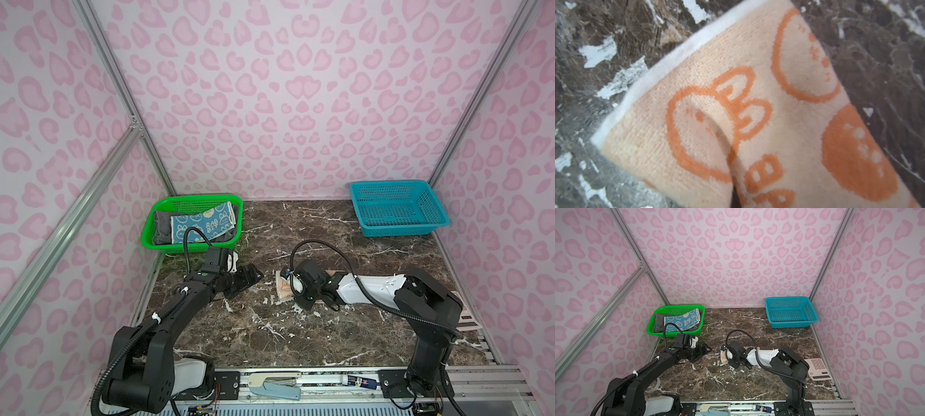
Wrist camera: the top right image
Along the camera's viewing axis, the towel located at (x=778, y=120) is 3.7 in out.
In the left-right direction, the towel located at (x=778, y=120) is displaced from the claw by 1.4 in right.
